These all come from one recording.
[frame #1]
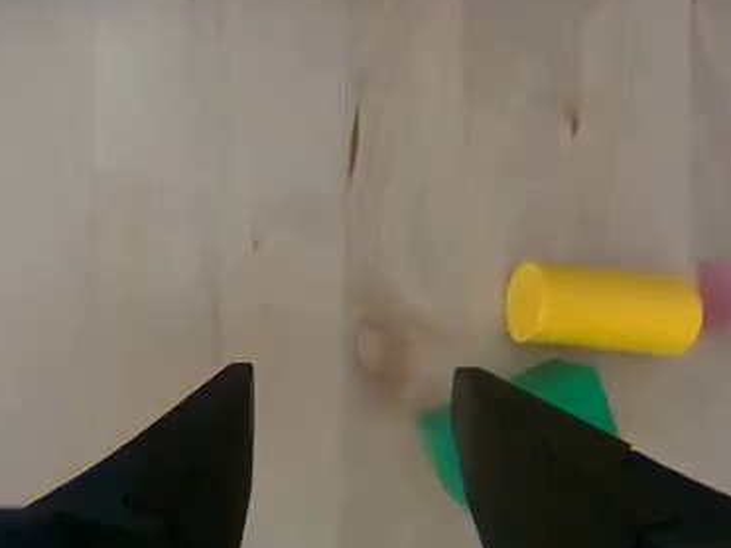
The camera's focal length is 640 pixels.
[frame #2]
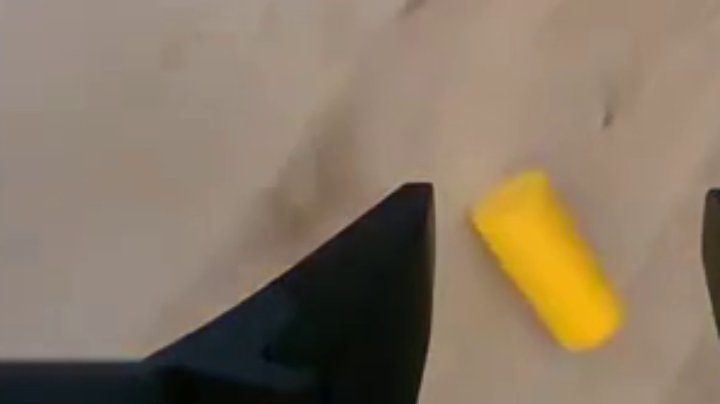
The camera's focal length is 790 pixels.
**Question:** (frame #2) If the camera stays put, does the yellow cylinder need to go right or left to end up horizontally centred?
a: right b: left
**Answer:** b

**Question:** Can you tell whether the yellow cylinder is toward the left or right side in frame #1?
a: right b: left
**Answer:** a

